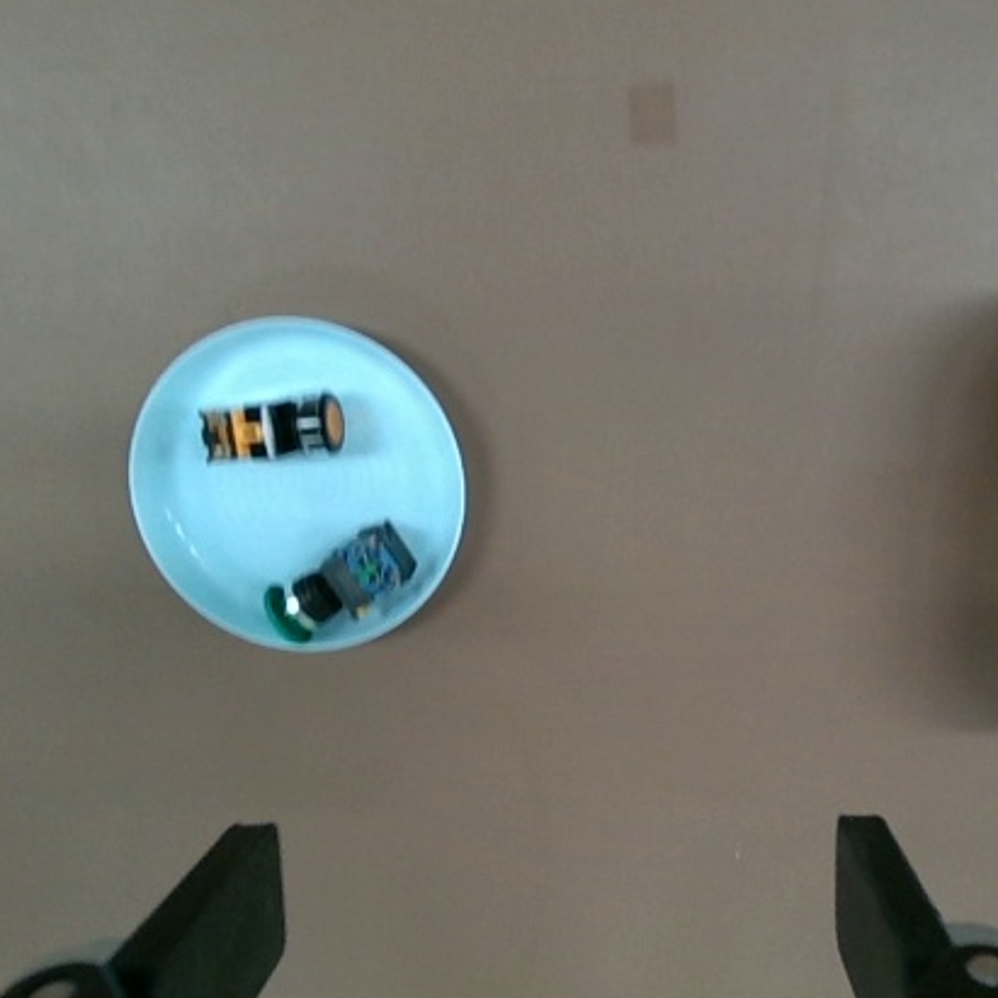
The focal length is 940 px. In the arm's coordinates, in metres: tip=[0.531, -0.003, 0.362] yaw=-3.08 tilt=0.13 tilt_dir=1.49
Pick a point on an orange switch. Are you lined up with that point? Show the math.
Orange switch: pixel (273, 431)
Where the gripper would land: (617, 452)
Error right in the image ~ -0.175 m
Error up in the image ~ 0.022 m
Image right, in the arm's axes = (cos(yaw), sin(yaw)) = (cos(-3.08), sin(-3.08)) = (-0.998, -0.062)
Image up, in the arm's axes = (-sin(yaw), cos(yaw)) = (0.062, -0.998)
Move = error right * image right + error up * image up = -0.175 * (-0.998, -0.062) + 0.022 * (0.062, -0.998) = (0.176, -0.011) m
Target = tip + move = (0.531, -0.003) + (0.176, -0.011) = (0.707, -0.014) m
Length of the move = sqrt(0.176**2 + (-0.011)**2) = 0.176 m
Lined up (within 0.02 m)? 0.176 >= 0.02, so no
